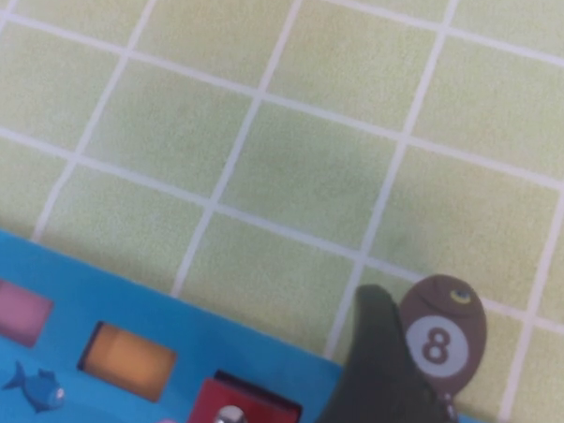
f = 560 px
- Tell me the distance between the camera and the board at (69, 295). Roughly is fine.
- about 7 inches
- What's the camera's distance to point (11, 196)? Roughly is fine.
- about 7 inches
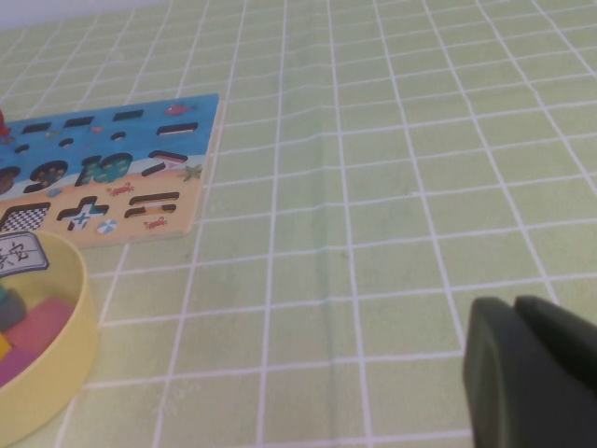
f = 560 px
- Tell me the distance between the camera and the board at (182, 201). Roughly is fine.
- about 15 inches
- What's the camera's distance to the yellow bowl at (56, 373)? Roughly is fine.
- about 10 inches
